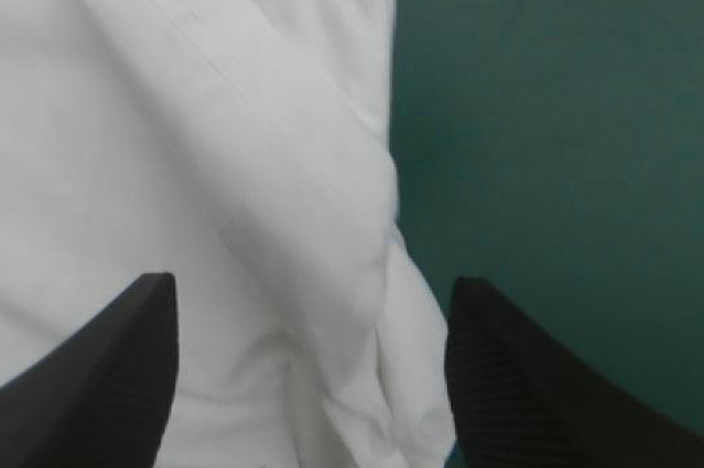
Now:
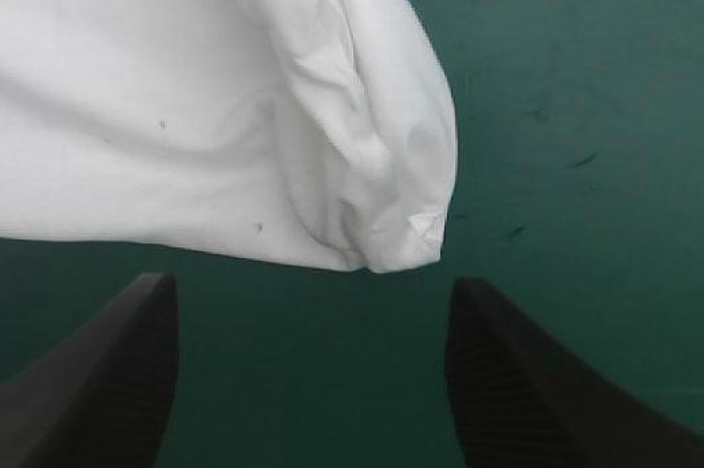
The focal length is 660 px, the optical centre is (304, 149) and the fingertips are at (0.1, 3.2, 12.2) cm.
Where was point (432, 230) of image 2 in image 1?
out of view
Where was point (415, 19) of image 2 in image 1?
[433, 300]
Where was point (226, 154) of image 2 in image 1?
[238, 397]
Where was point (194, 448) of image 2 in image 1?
out of view
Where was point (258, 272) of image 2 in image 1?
out of view
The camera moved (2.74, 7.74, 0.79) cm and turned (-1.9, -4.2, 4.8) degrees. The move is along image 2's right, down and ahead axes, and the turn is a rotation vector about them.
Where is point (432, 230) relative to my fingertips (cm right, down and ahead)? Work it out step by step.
In image 1: out of view, so can't triangulate
Depth ≈ 21.3 cm
Right of the camera = (x - centre x) * depth / focal length = (432 - 304) * 21.3 / 660 = 4.1 cm
Down from the camera = (y - centre y) * depth / focal length = (230 - 149) * 21.3 / 660 = 2.6 cm
Offset = (right, down, depth) - fingertips = (4.1, 2.6, 21.3) - (0.1, 3.2, 12.2) = (4.0, -0.6, 9.1) cm
If I closed now, would that point be between the fingertips? no
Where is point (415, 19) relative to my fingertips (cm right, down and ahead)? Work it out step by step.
In image 1: (433, 300)
Lens distortion: small
With the camera's turn undone = (433, 300) rotated by (1.9, 4.2, -4.8) degrees = (494, 266)
Parallax in y = 266 - 19 = 247 px
Pixels from centre = 266 - 149 = 117 px
Depth = (focal length * move down - pixels from centre * move ahead) / parallax = (660 * 7.74 - 117 * 0.79) / 247 = (5108.4 - 92.43) / 247 = 5015.97 / 247 = 20.3 cm
Right of the camera = (x - centre x) * depth / focal length = (415 - 304) * 20.3 / 660 = 3.4 cm
Down from the camera = (y - centre y) * depth / focal length = (19 - 149) * 20.3 / 660 = -4.0 cm
Offset = (right, down, depth) - fingertips = (3.4, -4.0, 20.3) - (0.1, 3.2, 12.2) = (3.3, -7.2, 8.1) cm
If I closed now, would that point be between the fingertips? no
